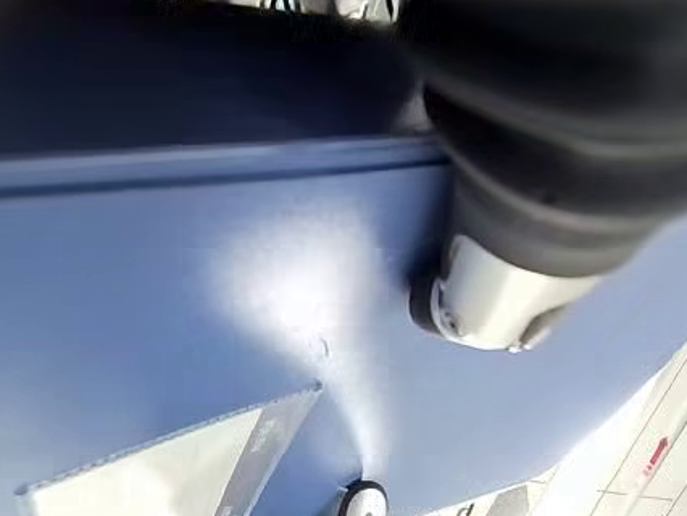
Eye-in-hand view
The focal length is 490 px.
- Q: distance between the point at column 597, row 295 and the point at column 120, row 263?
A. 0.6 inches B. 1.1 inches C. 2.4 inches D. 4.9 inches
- D. 4.9 inches
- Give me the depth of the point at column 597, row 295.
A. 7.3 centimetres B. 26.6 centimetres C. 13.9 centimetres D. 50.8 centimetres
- C. 13.9 centimetres
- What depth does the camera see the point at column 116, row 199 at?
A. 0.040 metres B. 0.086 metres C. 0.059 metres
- C. 0.059 metres
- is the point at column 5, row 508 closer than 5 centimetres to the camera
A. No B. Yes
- A. No
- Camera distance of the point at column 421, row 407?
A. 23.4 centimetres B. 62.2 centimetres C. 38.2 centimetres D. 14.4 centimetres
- D. 14.4 centimetres
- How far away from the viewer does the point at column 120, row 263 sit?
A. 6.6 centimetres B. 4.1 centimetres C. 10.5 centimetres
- A. 6.6 centimetres
